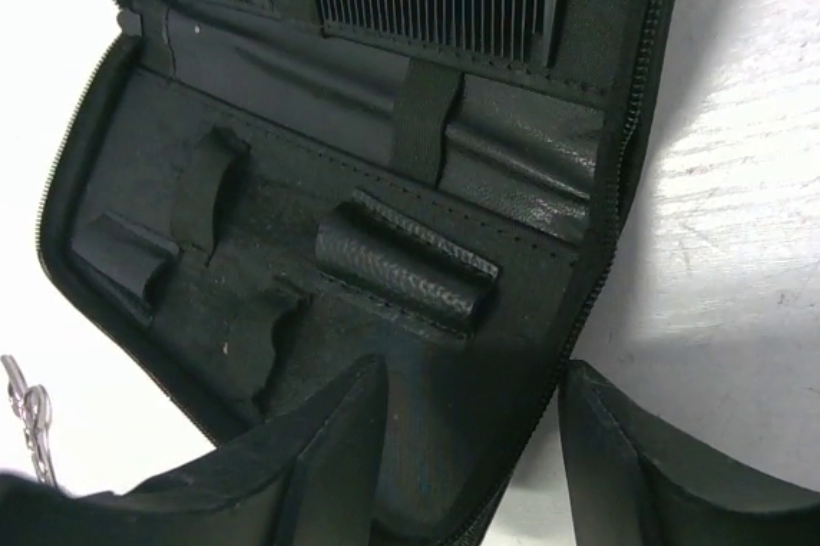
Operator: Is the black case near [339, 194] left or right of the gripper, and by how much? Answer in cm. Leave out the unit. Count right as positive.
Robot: -3.9
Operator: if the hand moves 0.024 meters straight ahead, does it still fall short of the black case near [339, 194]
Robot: Yes.
